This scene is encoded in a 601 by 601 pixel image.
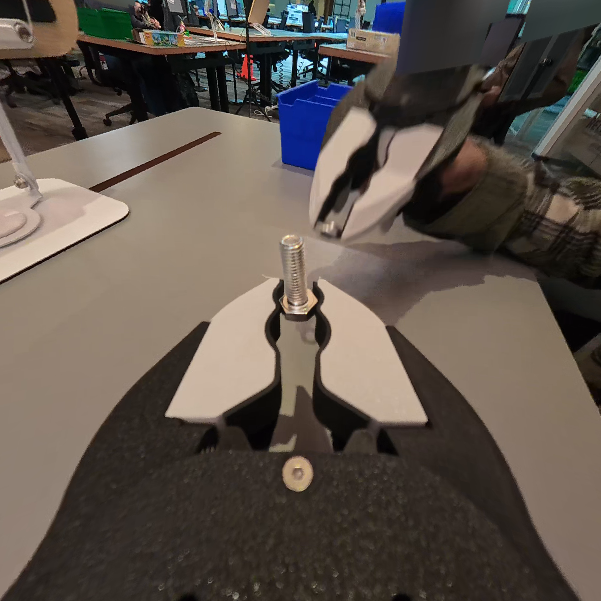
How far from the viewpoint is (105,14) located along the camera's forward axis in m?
1.613

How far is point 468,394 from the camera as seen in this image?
0.655 feet

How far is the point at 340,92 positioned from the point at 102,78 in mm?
2962

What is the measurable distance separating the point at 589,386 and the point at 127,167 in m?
0.716

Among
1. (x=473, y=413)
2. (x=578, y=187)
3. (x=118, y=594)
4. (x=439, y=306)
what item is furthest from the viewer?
(x=578, y=187)

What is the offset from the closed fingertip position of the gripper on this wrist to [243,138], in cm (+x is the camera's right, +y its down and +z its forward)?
(-12.5, -34.9, 41.3)

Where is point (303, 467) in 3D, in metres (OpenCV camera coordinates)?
(0.001, 0.034, 0.051)

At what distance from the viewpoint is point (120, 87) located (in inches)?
88.22

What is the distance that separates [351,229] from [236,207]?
24.5cm

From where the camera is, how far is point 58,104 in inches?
113.60

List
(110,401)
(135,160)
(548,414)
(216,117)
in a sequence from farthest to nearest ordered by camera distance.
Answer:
(216,117) > (135,160) > (548,414) > (110,401)

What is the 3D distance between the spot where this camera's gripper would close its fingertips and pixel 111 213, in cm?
30.6

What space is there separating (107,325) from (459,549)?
0.838 ft

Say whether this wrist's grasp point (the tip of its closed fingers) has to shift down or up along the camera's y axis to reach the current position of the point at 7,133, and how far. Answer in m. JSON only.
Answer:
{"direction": "up", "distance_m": 0.165}

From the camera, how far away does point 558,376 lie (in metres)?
0.218

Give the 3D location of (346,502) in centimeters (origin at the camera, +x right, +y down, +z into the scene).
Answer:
(0.8, 3.7, 4.6)

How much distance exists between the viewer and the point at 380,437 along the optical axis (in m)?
0.063

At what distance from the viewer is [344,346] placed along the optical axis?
0.085 m

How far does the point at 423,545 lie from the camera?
4.1cm

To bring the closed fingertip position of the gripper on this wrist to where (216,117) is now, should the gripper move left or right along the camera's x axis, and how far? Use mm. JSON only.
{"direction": "left", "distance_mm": 213}

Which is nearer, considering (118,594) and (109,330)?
(118,594)

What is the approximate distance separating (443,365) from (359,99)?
0.220m

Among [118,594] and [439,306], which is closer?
[118,594]

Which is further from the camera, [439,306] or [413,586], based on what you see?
[439,306]

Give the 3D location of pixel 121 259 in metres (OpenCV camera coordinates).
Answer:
(-0.188, -0.043, 0.265)

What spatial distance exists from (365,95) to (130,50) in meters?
2.574

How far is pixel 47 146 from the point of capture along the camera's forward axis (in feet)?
7.040
